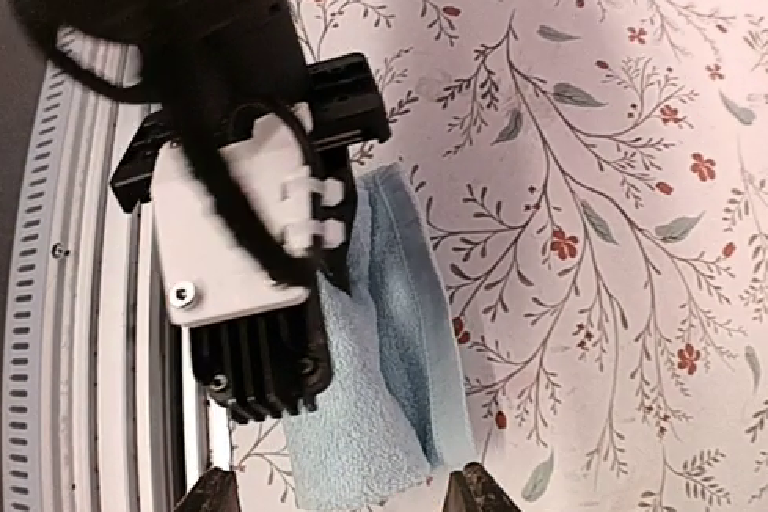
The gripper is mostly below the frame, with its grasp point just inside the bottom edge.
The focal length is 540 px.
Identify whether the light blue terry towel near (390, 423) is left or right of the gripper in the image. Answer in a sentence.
The answer is right.

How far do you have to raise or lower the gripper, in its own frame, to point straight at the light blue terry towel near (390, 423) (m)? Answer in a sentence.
The gripper should go 0.08 meters down.

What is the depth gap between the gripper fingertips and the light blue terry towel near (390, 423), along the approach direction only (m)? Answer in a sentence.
I'd say 0.09 meters.

